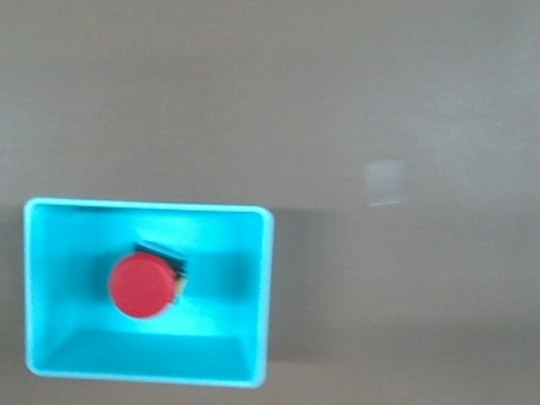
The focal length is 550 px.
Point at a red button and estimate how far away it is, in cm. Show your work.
Location: (143, 278)
Endpoints: (109, 285), (175, 285)
Span in pixels = 175 - 109 = 66 px
Actual span ≈ 3.8 cm
Depth = focal length * actual span / span in pixels = 550 * 3.8 / 66 = 31.7 cm
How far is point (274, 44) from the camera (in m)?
0.364
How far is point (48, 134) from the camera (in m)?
0.381
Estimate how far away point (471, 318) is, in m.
0.384
